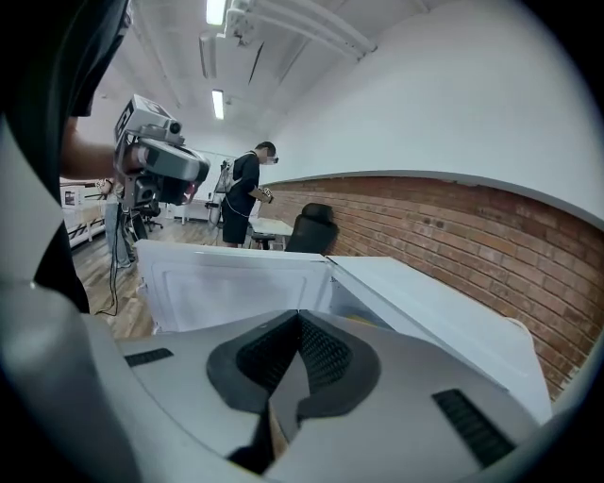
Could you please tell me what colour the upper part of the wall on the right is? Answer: White
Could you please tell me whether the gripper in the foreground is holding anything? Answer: The gripper does not appear to be holding anything.
distance camera the point at 300,222 Answer: 1509 millimetres.
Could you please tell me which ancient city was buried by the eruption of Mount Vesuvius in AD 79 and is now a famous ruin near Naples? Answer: Pompeii
In three-dimensional space, how far apart are the open door at pixel 232,283 and the point at 297,223? Answer: 1331 millimetres.
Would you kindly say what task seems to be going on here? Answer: Someone seems to be using hand-held grippers to work at an open white appliance or cabinet, though the exact task isn't clear.
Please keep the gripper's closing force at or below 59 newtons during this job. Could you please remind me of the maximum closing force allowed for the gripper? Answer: The maximum closing force allowed is 59 newtons.
Is the distance from the camera to the point at 286,289 greater than the distance to the open door at pixel 232,283? Answer: Yes.
Is the point at 189,150 or the point at 386,266 the nearer one? Answer: The point at 189,150.
